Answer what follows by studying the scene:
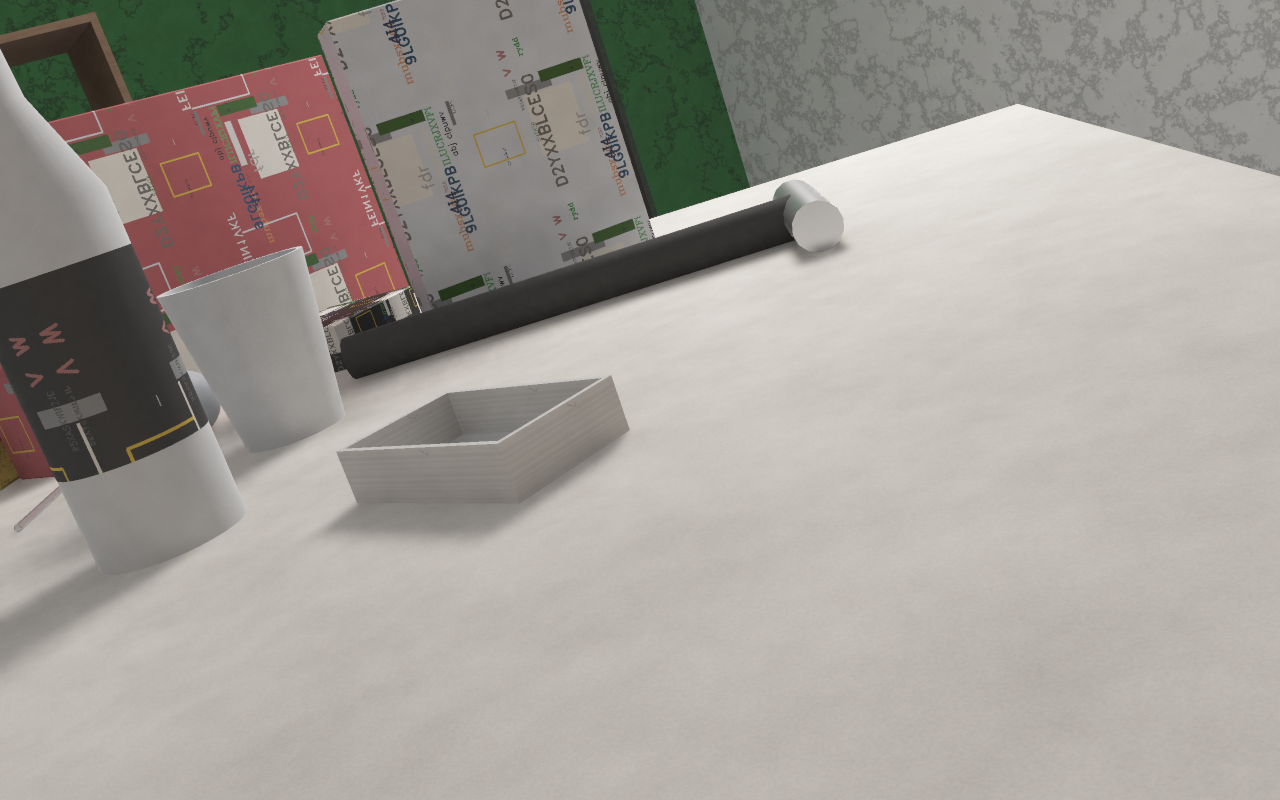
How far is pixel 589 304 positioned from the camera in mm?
693

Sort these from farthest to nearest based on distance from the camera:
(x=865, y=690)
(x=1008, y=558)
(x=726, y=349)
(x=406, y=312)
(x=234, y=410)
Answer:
1. (x=406, y=312)
2. (x=234, y=410)
3. (x=726, y=349)
4. (x=1008, y=558)
5. (x=865, y=690)

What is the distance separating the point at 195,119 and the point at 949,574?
27.04 inches

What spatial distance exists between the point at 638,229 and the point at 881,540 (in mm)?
533

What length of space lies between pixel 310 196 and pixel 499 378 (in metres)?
0.350

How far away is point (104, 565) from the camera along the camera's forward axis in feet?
1.552

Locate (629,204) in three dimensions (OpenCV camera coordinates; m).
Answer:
(-0.007, -0.126, 0.790)

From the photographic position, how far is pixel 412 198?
0.743 m

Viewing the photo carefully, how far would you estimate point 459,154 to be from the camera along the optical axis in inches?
29.48

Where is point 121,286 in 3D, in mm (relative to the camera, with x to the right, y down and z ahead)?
(-193, -42, 457)

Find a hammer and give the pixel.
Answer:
(600, 279)

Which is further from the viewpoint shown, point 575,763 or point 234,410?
point 234,410

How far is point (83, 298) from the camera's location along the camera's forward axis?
446mm

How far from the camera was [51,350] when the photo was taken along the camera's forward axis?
17.50 inches

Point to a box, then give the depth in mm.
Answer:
(486, 139), 753 mm

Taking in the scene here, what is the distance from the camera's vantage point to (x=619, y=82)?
13.942 feet

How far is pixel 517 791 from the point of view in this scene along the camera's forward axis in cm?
23.1

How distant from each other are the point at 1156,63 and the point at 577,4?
2724 millimetres

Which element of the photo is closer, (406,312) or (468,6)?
(468,6)
